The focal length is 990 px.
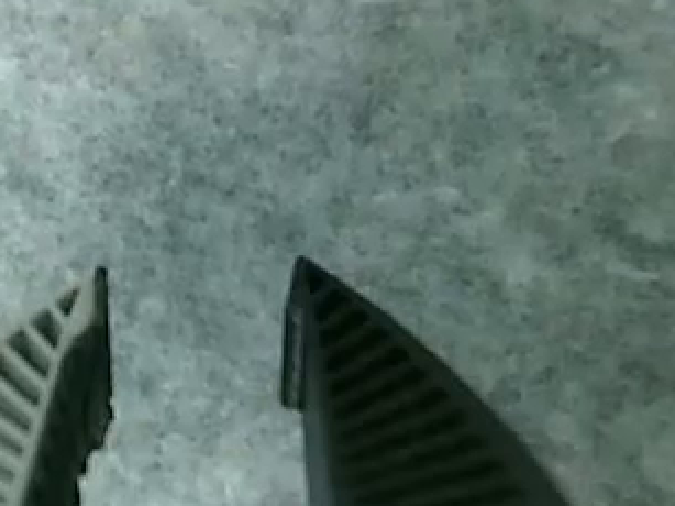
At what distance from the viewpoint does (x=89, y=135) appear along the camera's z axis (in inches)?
5.05

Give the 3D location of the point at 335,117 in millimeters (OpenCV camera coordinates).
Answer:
(0, -18, 131)

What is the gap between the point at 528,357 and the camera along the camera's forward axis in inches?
5.47

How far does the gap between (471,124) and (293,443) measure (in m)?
0.049

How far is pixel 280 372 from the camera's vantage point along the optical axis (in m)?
0.135

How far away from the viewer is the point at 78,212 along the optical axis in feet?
0.425

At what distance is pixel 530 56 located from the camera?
133 millimetres

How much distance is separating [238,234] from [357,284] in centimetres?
1.7

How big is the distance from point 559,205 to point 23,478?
0.259 feet

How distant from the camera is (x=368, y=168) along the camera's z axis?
0.133m

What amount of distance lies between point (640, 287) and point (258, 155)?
0.177ft

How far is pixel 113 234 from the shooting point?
0.131 meters

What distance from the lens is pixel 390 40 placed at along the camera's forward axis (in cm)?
13.1

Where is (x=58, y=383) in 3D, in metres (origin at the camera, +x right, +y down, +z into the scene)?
(-0.029, 0.014, 0.102)

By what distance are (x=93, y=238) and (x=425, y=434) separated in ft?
0.186

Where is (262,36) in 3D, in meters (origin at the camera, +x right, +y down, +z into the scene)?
(-0.010, -0.028, 0.128)

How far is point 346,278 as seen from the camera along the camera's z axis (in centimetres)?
13.5
